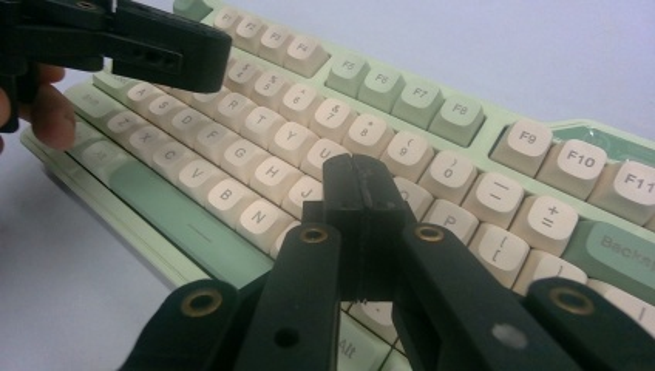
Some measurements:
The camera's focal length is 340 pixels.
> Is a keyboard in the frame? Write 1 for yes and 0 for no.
1
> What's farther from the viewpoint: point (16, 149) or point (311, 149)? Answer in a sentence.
Point (16, 149) is more distant.
